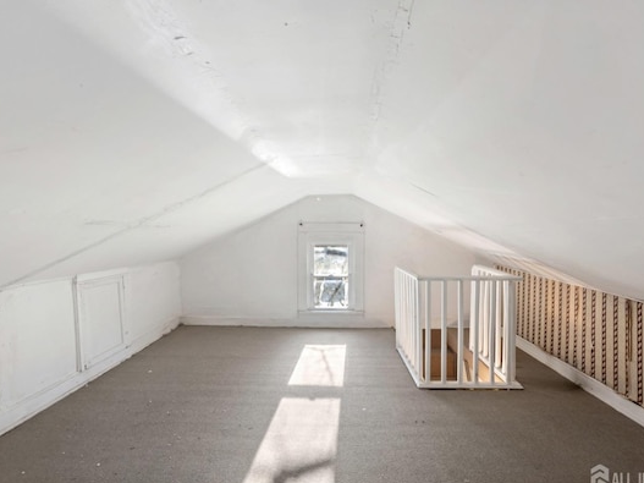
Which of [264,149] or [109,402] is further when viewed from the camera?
[109,402]

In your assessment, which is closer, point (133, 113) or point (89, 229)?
point (133, 113)

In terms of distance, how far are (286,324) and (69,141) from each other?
4.47 metres

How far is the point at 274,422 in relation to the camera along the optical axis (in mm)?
2802

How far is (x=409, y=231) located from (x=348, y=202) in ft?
2.87

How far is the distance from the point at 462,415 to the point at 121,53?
288cm

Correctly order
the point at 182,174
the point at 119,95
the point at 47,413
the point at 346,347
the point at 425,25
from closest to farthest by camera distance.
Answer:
the point at 425,25
the point at 119,95
the point at 182,174
the point at 47,413
the point at 346,347

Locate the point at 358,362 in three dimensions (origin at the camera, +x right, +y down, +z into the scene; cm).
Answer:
(35, 116, 401)

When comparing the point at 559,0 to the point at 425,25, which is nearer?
the point at 559,0

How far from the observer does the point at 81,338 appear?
137 inches

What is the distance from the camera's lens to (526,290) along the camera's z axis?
4480 millimetres

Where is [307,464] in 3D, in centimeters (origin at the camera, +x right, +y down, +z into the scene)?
(-8, 122, 231)

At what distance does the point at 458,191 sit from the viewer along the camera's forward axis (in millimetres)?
2203

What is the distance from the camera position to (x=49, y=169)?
1.43 meters

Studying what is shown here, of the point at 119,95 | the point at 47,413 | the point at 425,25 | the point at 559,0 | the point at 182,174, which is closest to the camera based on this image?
the point at 559,0

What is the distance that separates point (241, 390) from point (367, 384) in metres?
1.02

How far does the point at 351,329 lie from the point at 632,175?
4547mm

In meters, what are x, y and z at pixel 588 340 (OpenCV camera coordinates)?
(2.13, 0.79, 3.33)

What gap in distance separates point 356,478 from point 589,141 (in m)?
1.93

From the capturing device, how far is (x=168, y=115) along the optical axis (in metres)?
1.43

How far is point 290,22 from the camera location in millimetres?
980

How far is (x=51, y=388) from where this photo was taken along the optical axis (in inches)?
124

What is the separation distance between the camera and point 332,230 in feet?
18.0
